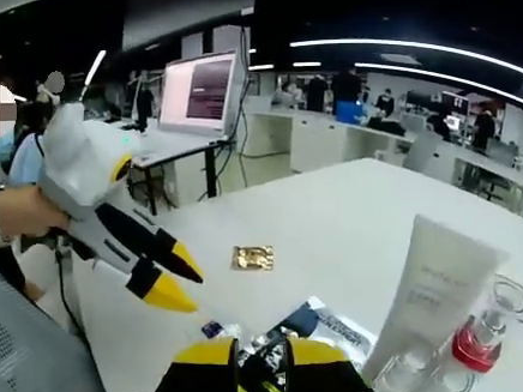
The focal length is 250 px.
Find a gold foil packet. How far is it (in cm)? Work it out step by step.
Position in the image: (259, 255)
Endpoints: (233, 258), (272, 258)
Size in the image = 272 - 233 = 39 px
Physical size ≈ 6.4 cm
Depth = focal length * physical size / size in the image = 250 * 6.4 / 39 = 41.0 cm
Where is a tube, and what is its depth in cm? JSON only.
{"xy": [449, 266], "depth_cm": 11.5}
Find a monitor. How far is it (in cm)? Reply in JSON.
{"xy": [200, 96], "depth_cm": 64.6}
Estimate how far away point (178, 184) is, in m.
2.04
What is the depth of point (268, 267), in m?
0.39
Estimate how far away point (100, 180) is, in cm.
16.2
